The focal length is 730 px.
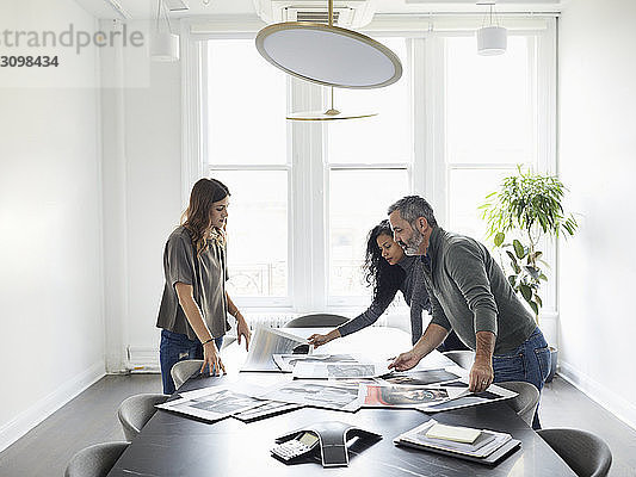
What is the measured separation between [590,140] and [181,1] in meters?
3.41

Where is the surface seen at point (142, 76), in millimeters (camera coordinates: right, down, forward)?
(-1529, -1410, 6381)

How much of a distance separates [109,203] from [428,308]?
12.1 ft

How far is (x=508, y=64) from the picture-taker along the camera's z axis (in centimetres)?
645

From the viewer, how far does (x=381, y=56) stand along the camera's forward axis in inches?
96.4

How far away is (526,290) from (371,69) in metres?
3.55

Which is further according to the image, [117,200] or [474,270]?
[117,200]

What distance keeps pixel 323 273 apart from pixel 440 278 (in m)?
3.52

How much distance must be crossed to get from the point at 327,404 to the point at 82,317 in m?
3.91

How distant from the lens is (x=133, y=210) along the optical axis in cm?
641

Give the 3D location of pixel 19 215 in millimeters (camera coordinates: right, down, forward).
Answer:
(-1941, -151, 4774)

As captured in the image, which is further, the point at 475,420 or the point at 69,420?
the point at 69,420

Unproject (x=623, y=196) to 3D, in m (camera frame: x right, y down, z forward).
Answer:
(2.08, -0.29, 4.92)

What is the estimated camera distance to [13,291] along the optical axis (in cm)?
467

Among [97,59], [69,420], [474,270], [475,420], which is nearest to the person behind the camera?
[475,420]

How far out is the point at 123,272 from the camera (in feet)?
21.0

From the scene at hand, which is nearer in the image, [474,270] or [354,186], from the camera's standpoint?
[474,270]

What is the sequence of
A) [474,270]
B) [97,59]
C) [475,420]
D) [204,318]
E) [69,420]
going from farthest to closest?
[97,59]
[69,420]
[204,318]
[474,270]
[475,420]

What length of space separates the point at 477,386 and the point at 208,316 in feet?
4.85

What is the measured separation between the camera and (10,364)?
4.59m

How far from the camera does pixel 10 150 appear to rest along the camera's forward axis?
464 centimetres

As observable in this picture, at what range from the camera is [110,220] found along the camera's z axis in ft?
21.0

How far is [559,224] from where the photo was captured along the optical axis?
5.74m
